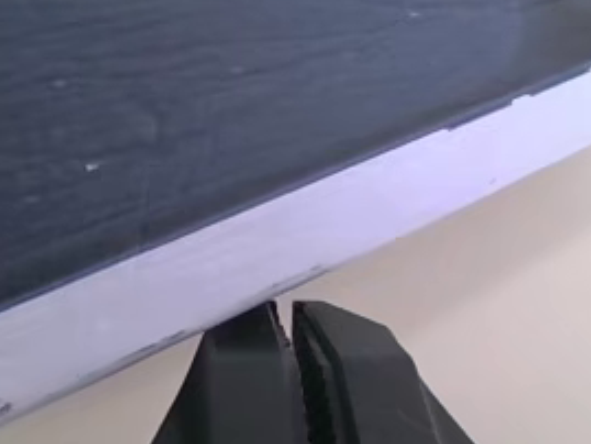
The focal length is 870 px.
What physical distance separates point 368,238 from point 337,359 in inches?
0.57

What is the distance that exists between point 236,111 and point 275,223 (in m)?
0.012

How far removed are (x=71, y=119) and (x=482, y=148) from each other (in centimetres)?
4.7

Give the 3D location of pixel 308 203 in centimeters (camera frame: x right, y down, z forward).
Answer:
(0.1, -0.2, 9.0)

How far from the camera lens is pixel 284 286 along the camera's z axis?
8.9 cm

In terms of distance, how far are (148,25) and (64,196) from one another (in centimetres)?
2.0

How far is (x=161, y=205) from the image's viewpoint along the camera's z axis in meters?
0.084

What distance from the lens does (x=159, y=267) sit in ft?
0.267

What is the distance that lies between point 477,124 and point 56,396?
0.186ft

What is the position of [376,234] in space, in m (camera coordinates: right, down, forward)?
(0.008, 0.001, 0.093)

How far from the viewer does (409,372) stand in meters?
0.084

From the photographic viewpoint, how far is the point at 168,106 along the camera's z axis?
8.7 cm

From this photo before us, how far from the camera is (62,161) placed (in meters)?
0.081

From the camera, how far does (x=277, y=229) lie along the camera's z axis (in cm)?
8.8

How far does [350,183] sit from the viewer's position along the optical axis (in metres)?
0.093

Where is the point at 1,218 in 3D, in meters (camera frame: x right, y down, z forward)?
(-0.027, 0.000, 0.077)

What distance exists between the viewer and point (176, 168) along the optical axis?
0.085 m
